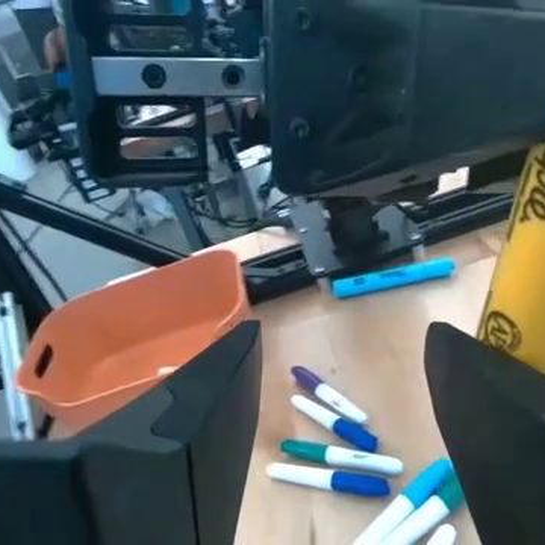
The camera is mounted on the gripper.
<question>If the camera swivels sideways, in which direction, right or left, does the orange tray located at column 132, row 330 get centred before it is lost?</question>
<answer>Left.</answer>
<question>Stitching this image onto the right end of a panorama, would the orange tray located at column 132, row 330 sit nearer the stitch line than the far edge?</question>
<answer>Yes.</answer>
